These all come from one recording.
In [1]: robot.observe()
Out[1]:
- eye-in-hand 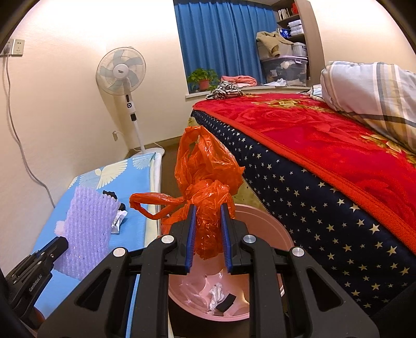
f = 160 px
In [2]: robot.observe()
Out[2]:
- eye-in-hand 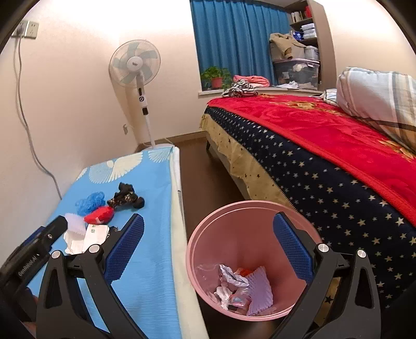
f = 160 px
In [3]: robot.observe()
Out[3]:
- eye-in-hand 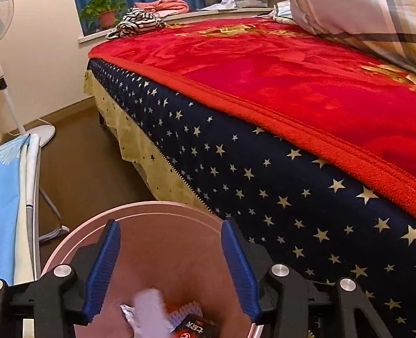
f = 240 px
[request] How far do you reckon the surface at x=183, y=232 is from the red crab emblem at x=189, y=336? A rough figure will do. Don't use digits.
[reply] Eighteen centimetres
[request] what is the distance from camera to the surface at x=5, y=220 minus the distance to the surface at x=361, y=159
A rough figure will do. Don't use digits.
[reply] Thirteen centimetres
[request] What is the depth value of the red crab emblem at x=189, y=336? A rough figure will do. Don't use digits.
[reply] Thirty-two centimetres
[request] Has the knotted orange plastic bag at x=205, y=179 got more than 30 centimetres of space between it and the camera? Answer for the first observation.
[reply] No
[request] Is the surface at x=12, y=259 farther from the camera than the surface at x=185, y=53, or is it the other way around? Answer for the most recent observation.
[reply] The surface at x=185, y=53
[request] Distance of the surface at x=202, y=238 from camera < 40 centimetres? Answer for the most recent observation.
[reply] Yes
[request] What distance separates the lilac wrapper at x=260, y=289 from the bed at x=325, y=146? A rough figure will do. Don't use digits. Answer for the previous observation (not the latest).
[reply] Thirty-seven centimetres
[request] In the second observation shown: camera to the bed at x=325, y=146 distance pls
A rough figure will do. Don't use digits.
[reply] Twenty-four centimetres
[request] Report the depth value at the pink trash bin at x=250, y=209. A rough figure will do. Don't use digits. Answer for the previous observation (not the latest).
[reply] Thirty-four centimetres
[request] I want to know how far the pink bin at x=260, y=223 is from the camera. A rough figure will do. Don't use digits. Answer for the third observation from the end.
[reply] Thirty-three centimetres
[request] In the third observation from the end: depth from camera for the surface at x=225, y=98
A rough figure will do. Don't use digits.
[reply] Ninety-eight centimetres
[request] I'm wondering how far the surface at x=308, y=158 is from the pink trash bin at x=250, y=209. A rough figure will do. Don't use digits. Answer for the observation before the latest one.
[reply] Seventeen centimetres
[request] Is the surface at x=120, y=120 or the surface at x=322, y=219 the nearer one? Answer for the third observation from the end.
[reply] The surface at x=322, y=219
